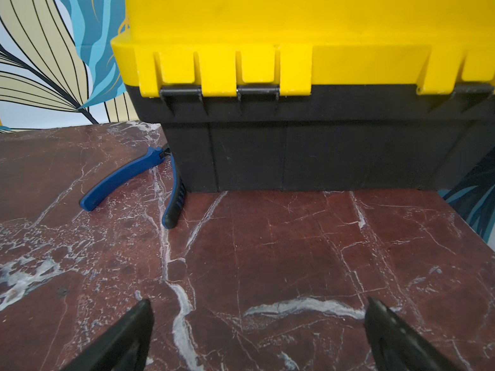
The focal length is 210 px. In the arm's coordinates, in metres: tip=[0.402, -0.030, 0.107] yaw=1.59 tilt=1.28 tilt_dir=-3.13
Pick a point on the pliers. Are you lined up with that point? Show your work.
Pliers: pixel (156, 155)
Spot straight below the gripper: (259, 358)
Offset right in the image ≈ -0.139 m
Offset up in the image ≈ 0.205 m
Image right, in the arm's axes = (cos(yaw), sin(yaw)) = (cos(1.59), sin(1.59)) = (-0.019, 1.000)
Image up, in the arm's axes = (-sin(yaw), cos(yaw)) = (-1.000, -0.019)
Move = offset right × image right + offset up × image up = -0.139 × (-0.019, 1.000) + 0.205 × (-1.000, -0.019) = (-0.202, -0.143) m
New position = tip + move = (0.402, -0.030) + (-0.202, -0.143) = (0.200, -0.173) m
Distance to move = √((-0.202)² + (-0.143)²) = 0.247 m
Lined up (within 0.02 m)? 0.247 ≥ 0.02, so no
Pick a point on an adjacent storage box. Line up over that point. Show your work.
Adjacent storage box: pixel (298, 94)
Spot straight below the gripper: (259, 358)
Offset right in the image ≈ 0.027 m
Offset up in the image ≈ 0.119 m
Image right, in the arm's axes = (cos(yaw), sin(yaw)) = (cos(1.59), sin(1.59)) = (-0.019, 1.000)
Image up, in the arm's axes = (-sin(yaw), cos(yaw)) = (-1.000, -0.019)
Move = offset right × image right + offset up × image up = 0.027 × (-0.019, 1.000) + 0.119 × (-1.000, -0.019) = (-0.120, 0.025) m
New position = tip + move = (0.402, -0.030) + (-0.120, 0.025) = (0.282, -0.005) m
Distance to move = √((-0.120)² + 0.025²) = 0.123 m
Lined up to begin with (within 0.02 m)? 0.123 ≥ 0.02, so no
